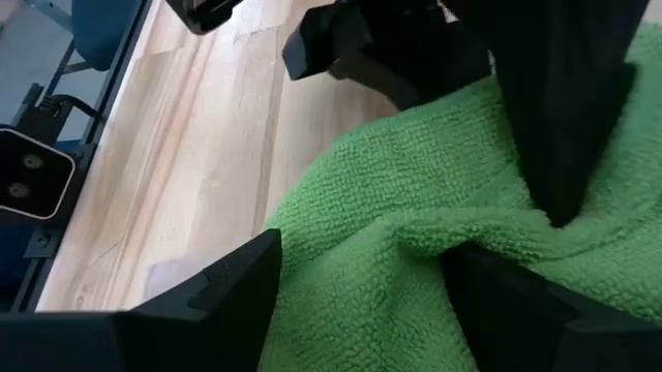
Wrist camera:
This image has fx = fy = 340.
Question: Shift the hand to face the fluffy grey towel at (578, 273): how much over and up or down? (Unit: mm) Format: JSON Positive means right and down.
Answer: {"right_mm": null, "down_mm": null}

